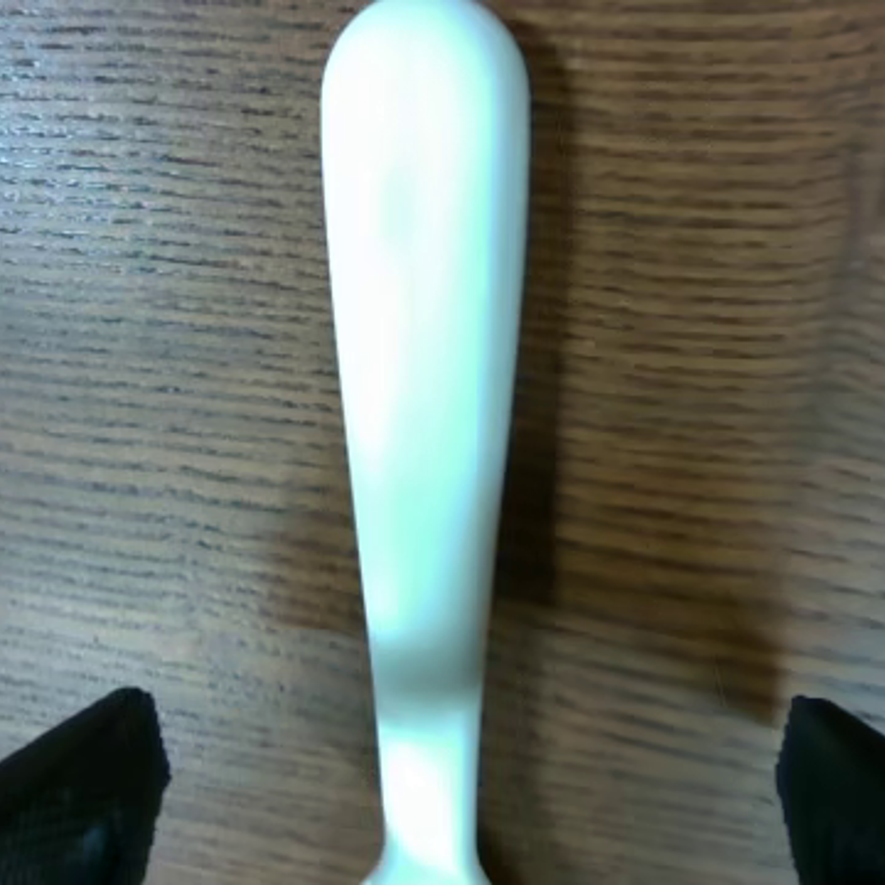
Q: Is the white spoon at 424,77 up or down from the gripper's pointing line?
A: Move the gripper up.
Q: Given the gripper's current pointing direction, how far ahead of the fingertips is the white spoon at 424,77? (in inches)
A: It's 0.7 inches.
